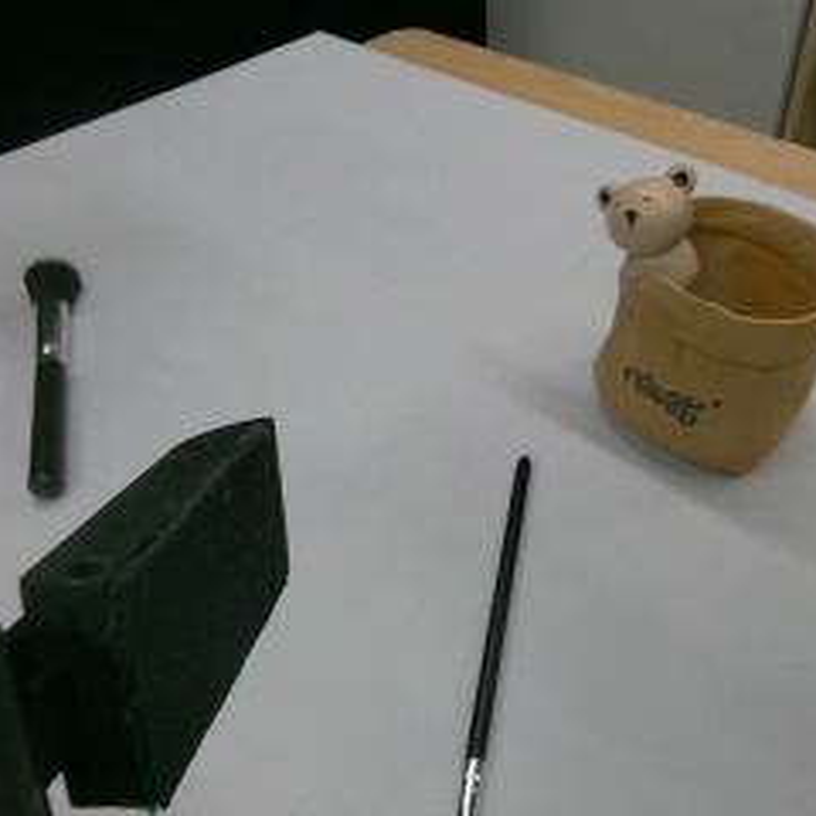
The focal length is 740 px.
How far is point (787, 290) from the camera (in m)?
0.280
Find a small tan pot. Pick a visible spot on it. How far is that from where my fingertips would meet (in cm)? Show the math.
Where the fingertips would meet: pixel (576, 451), depth ≈ 11.2 cm
Small tan pot: pixel (708, 365), depth ≈ 24.6 cm
Ahead = object depth − fingertip depth = 24.6 − 11.2 = 13.4 cm
Right of the fingertips ≈ 5.5 cm
Down from the fingertips ≈ -2.1 cm
Straight-line distance = √(ahead² + right² + down²) = √(13.4² + 5.5² + (-2.1)²) = 14.6 cm
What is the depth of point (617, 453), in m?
0.292
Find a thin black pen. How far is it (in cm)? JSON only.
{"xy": [487, 685], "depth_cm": 22.5}
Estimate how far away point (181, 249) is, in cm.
39.6
